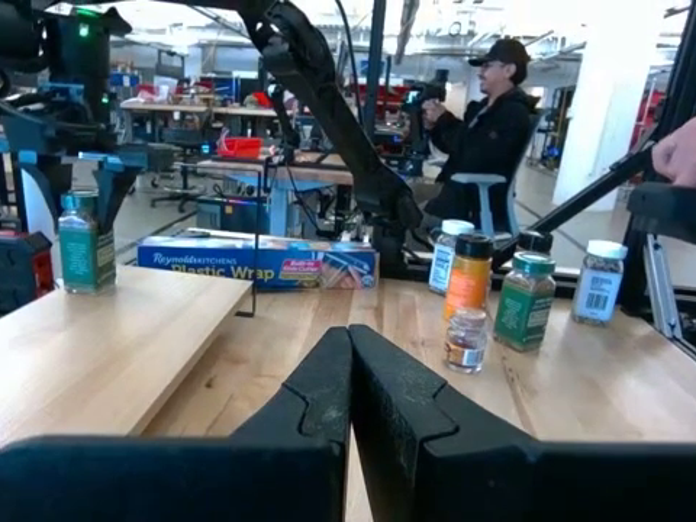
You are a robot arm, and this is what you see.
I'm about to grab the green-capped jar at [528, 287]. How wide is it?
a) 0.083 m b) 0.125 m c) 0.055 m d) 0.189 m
c)
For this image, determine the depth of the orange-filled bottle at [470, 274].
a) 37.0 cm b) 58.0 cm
b)
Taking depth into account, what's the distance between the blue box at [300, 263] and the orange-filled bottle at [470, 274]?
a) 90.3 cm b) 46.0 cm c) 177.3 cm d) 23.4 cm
d)
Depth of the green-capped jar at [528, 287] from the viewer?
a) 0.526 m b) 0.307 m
a)
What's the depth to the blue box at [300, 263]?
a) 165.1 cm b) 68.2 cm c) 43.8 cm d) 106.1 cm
b)
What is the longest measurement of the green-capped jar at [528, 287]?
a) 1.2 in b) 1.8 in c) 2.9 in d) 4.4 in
d)
